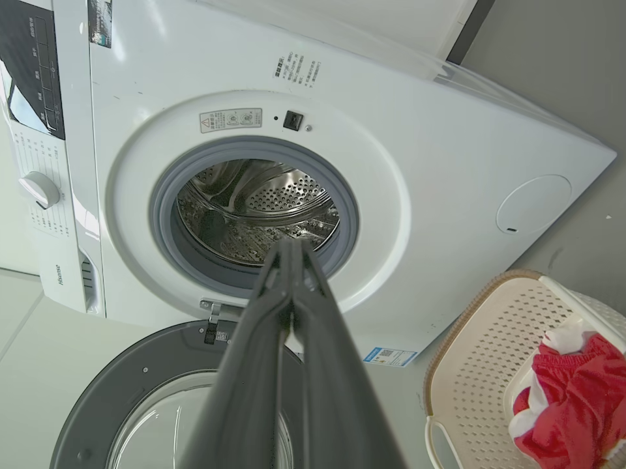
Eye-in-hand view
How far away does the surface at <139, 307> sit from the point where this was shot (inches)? The depth is 24.4 inches.
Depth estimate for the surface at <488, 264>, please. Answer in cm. 60.3 centimetres from the camera.
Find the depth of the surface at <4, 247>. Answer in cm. The camera is 112.6 centimetres from the surface at <4, 247>.
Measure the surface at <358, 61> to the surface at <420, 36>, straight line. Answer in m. Roughly 0.663 metres in a straight line.
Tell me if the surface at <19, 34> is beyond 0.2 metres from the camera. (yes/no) Yes.
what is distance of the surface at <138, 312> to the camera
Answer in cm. I'd estimate 62.8 centimetres.
